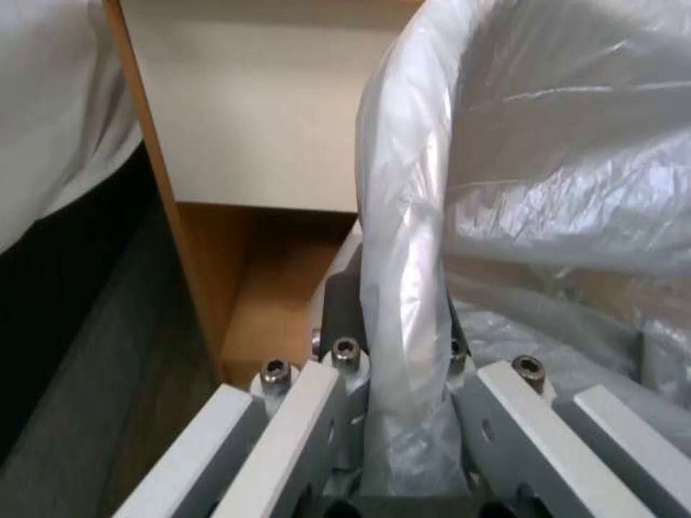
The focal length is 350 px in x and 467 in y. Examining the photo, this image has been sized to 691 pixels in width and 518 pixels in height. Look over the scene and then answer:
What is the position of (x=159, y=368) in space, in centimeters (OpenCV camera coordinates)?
(-30.3, 13.3, 56.4)

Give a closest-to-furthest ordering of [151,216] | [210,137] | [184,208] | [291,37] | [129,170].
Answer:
[291,37] → [210,137] → [184,208] → [129,170] → [151,216]

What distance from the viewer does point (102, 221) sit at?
39.4 cm

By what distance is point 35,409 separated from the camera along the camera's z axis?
353 mm

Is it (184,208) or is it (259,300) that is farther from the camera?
(259,300)

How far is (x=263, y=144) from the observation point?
30.6 cm

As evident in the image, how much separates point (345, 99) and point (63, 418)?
0.404m

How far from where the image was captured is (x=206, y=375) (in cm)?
56.2

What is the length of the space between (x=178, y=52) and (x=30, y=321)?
222 mm

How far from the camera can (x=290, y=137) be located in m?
0.302

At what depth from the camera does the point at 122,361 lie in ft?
1.625

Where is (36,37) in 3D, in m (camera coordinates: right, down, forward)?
(-0.239, -0.127, 0.268)

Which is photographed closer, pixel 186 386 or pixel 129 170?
pixel 129 170

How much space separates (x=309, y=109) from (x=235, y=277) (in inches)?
12.44

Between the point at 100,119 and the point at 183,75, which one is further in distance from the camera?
the point at 100,119

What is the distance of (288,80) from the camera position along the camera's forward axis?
27.6 cm

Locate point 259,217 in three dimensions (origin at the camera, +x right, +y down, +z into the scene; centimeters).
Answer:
(-16.5, -5.8, 66.4)

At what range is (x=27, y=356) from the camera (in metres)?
0.311

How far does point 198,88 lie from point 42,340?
234mm

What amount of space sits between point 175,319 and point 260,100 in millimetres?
438

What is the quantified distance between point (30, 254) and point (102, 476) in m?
0.283

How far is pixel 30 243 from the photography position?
29.6 centimetres

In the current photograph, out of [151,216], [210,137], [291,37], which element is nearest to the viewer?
[291,37]
